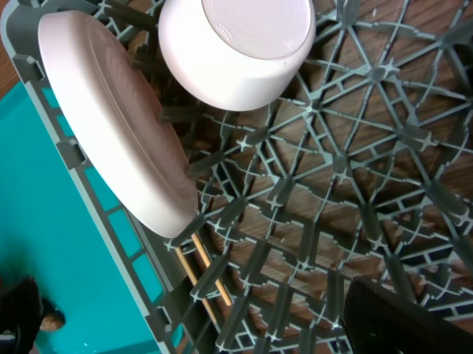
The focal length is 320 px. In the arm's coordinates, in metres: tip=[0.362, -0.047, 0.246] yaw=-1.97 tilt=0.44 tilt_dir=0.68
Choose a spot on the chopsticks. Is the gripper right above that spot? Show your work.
Chopsticks: at (201, 250)
Going straight down, the gripper lands at: (286, 160)
Gap right in the image ≈ -0.081 m
Gap up in the image ≈ -0.104 m
Image right, in the arm's axes = (cos(yaw), sin(yaw)) = (cos(-1.97), sin(-1.97)) = (-0.389, -0.921)
Image up, in the arm's axes = (-sin(yaw), cos(yaw)) = (0.921, -0.389)
Move = gap right * image right + gap up * image up = -0.081 * (-0.389, -0.921) + (-0.104) * (0.921, -0.389) = (-0.064, 0.115) m
Goal = tip + move = (0.362, -0.047) + (-0.064, 0.115) = (0.298, 0.068) m
Length of the move = sqrt((-0.064)^2 + 0.115^2) = 0.132 m
Lined up (within 0.02 m)? 0.132 >= 0.02, so no
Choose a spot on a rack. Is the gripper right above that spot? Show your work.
Rack: at (204, 315)
Going straight down, the gripper lands at: (286, 160)
Gap right in the image ≈ -0.080 m
Gap up in the image ≈ -0.193 m
Image right, in the arm's axes = (cos(yaw), sin(yaw)) = (cos(-1.97), sin(-1.97)) = (-0.389, -0.921)
Image up, in the arm's axes = (-sin(yaw), cos(yaw)) = (0.921, -0.389)
Move = gap right * image right + gap up * image up = -0.080 * (-0.389, -0.921) + (-0.193) * (0.921, -0.389) = (-0.147, 0.149) m
Goal = tip + move = (0.362, -0.047) + (-0.147, 0.149) = (0.215, 0.102) m
Length of the move = sqrt((-0.147)^2 + 0.149^2) = 0.209 m
Lined up (within 0.02 m)? 0.209 >= 0.02, so no
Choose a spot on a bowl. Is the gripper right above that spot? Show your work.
Bowl: at (238, 49)
Going straight down, the gripper lands at: (286, 160)
Gap right in the image ≈ -0.023 m
Gap up in the image ≈ 0.088 m
Image right, in the arm's axes = (cos(yaw), sin(yaw)) = (cos(-1.97), sin(-1.97)) = (-0.389, -0.921)
Image up, in the arm's axes = (-sin(yaw), cos(yaw)) = (0.921, -0.389)
Move = gap right * image right + gap up * image up = -0.023 * (-0.389, -0.921) + 0.088 * (0.921, -0.389) = (0.090, -0.013) m
Goal = tip + move = (0.362, -0.047) + (0.090, -0.013) = (0.452, -0.060) m
Length of the move = sqrt(0.090^2 + (-0.013)^2) = 0.091 m
Lined up (within 0.02 m)? 0.091 >= 0.02, so no
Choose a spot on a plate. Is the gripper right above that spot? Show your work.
Plate: at (115, 138)
Going straight down, the gripper lands at: (286, 160)
Gap right in the image ≈ -0.067 m
Gap up in the image ≈ 0.037 m
Image right, in the arm's axes = (cos(yaw), sin(yaw)) = (cos(-1.97), sin(-1.97)) = (-0.389, -0.921)
Image up, in the arm's axes = (-sin(yaw), cos(yaw)) = (0.921, -0.389)
Move = gap right * image right + gap up * image up = -0.067 * (-0.389, -0.921) + 0.037 * (0.921, -0.389) = (0.060, 0.047) m
Goal = tip + move = (0.362, -0.047) + (0.060, 0.047) = (0.422, 0.000) m
Length of the move = sqrt(0.060^2 + 0.047^2) = 0.076 m
Lined up (within 0.02 m)? 0.076 >= 0.02, so no
